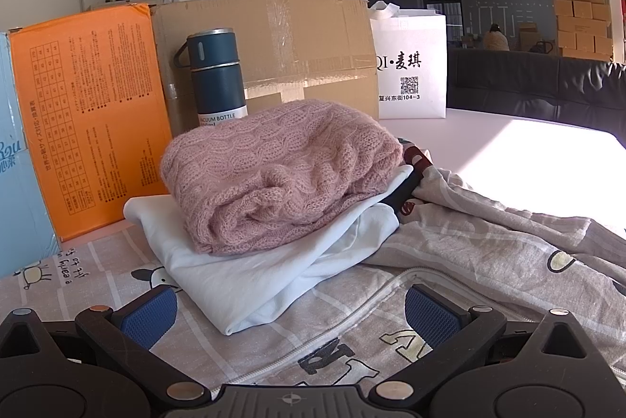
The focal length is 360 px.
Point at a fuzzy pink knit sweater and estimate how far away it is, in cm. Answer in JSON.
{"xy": [253, 183], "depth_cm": 25.2}
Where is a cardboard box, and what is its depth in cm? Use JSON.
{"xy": [87, 77], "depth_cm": 38.3}
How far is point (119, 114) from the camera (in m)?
0.422
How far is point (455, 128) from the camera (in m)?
0.703
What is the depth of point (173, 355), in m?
0.211
